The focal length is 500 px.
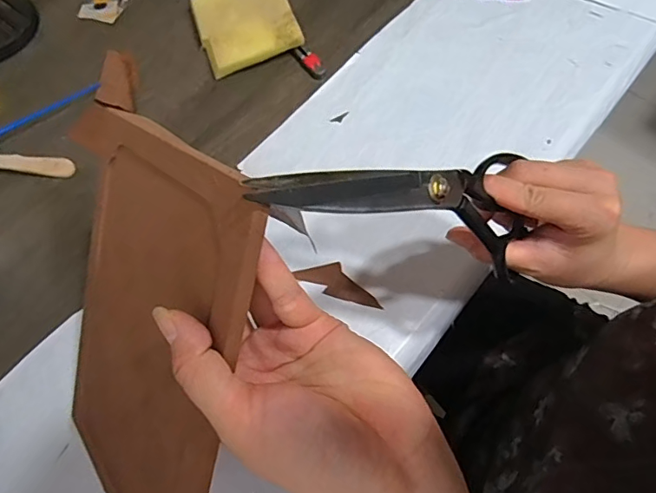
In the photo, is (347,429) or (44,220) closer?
(347,429)

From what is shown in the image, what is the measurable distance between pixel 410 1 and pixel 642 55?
0.870 ft

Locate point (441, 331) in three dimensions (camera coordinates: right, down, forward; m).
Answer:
(0.105, 0.080, 0.457)

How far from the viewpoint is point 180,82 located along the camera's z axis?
1.844 ft

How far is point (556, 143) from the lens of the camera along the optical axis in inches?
20.18

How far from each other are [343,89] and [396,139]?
8.5 cm

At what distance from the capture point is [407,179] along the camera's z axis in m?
0.25

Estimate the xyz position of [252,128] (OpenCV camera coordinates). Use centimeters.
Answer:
(-8.0, -12.7, 53.5)

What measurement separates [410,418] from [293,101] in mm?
416

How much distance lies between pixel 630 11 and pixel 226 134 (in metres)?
0.48

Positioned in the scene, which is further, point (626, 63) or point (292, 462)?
point (626, 63)

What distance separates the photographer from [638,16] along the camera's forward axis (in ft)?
1.86

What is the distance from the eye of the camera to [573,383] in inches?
13.19

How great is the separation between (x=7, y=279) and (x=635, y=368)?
537 millimetres

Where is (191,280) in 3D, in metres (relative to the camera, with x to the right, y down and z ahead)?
(-0.064, 0.016, 0.231)

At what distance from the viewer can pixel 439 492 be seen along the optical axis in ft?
0.67

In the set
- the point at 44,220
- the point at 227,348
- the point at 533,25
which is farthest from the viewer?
the point at 533,25

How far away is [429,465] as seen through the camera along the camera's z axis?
0.20 metres

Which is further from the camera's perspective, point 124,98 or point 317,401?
point 124,98

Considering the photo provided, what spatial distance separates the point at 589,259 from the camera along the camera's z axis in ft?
1.03

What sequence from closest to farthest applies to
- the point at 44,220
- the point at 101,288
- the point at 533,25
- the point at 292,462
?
the point at 292,462, the point at 101,288, the point at 44,220, the point at 533,25

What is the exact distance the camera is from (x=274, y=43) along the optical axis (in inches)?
21.50

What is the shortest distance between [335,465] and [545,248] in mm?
208
